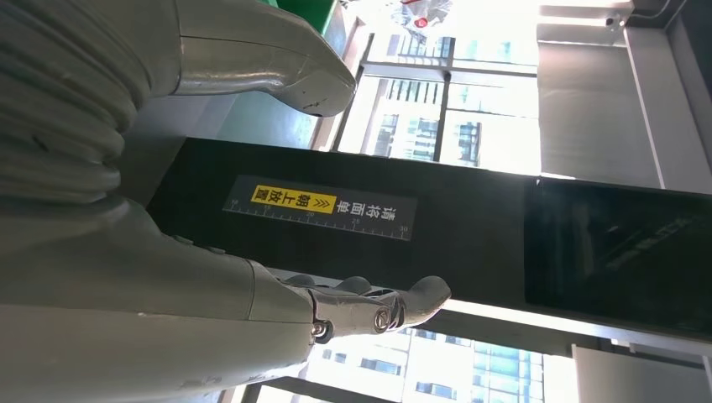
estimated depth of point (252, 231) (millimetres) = 330
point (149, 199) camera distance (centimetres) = 35.6
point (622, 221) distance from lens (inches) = 12.0
